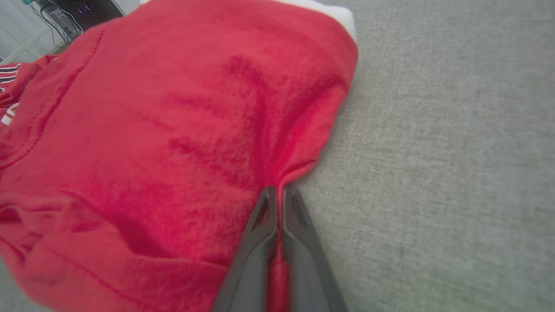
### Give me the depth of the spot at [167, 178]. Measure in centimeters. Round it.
9 centimeters

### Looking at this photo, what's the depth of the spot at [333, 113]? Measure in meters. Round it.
0.10 meters

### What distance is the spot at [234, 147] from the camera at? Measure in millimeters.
94 millimeters

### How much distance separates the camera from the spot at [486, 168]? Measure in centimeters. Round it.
8 centimeters

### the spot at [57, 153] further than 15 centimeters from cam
No

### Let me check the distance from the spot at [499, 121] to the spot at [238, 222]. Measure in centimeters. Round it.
10 centimeters

